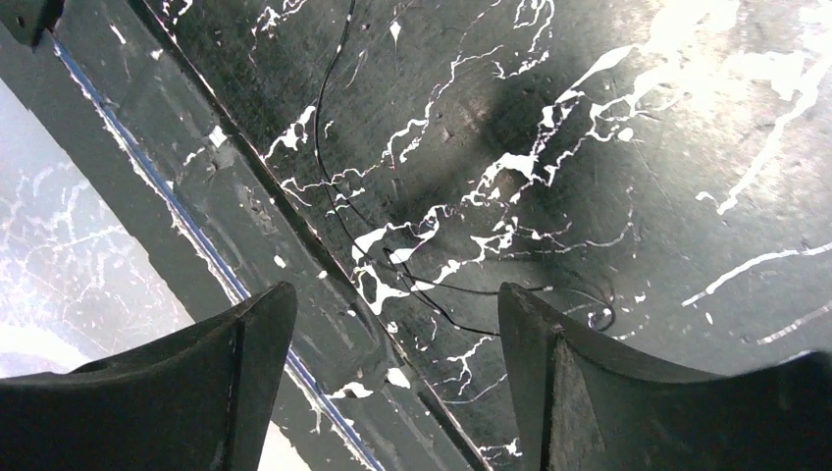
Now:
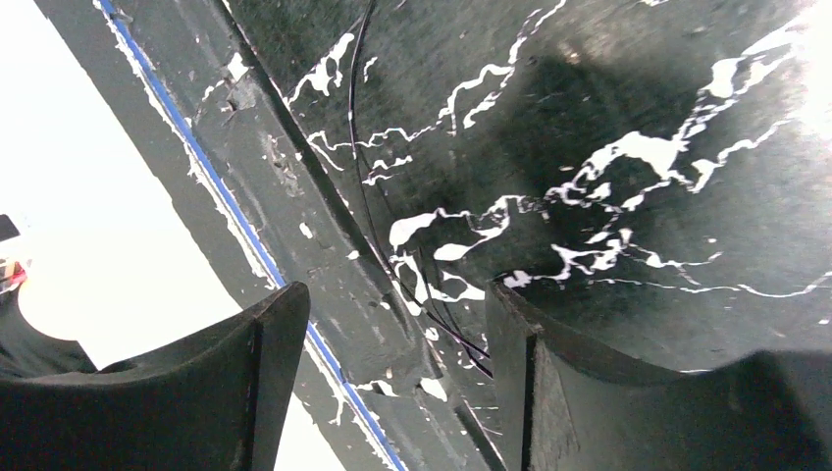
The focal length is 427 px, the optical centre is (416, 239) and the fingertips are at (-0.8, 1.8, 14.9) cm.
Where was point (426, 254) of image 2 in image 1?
[382, 261]
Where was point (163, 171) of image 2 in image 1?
[141, 229]
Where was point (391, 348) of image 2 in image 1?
[360, 351]
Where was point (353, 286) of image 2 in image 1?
[323, 301]
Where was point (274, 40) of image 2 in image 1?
[252, 114]
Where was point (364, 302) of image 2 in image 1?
[334, 314]
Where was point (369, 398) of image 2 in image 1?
[343, 405]
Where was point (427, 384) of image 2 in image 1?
[392, 376]
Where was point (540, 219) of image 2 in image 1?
[459, 219]
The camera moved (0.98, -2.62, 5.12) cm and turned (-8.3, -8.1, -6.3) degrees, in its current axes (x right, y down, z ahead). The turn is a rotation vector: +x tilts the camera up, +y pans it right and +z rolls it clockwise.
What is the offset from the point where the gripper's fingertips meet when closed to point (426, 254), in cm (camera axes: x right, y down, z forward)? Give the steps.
Match in image 1: (382, 261)
Lens distortion: small
With the camera's turn undone = (382, 261) rotated by (8.3, 8.1, 6.3) degrees = (444, 198)
Shift in y = 198 - 254 = -56 px
Pixels from centre = 198 - 239 = -41 px
Depth = (focal length * move down - pixels from centre * move ahead) / shift = (427 * (-2.62) - (-41) * 5.12) / (-56) = (-1118.74 - (-209.92)) / (-56) = -908.82 / (-56) = 16.2 cm
Right of the camera = (x - centre x) * depth / focal length = (426 - 416) * 16.2 / 427 = 0.4 cm
Down from the camera = (y - centre y) * depth / focal length = (254 - 239) * 16.2 / 427 = 0.6 cm
Offset = (right, down, depth) - fingertips = (0.4, 0.6, 16.2) - (-0.8, 1.8, 14.9) = (1.2, -1.2, 1.3) cm
If I closed now, would that point be between the fingertips? no
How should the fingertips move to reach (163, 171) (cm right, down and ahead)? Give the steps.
Match in image 1: (141, 229)
Lens distortion: small
With the camera's turn undone = (141, 229) rotated by (8.3, 8.1, 6.3) degrees = (222, 144)
Shift in x = 222 - 163 = 59 px
Pixels from centre = 222 - 416 = -194 px
Depth = (focal length * move right - pixels from centre * move ahead) / shift = (427 * 0.98 - (-194) * 5.12) / 59 = (418.46 - (-993.28)) / 59 = 1411.74 / 59 = 23.9 cm
Right of the camera ≈ -14.3 cm
Down from the camera ≈ -3.9 cm
Offset = (right, down, depth) - fingertips = (-14.3, -3.9, 23.9) - (-0.8, 1.8, 14.9) = (-13.5, -5.7, 9.0) cm
If I closed now, would that point be between the fingertips? no
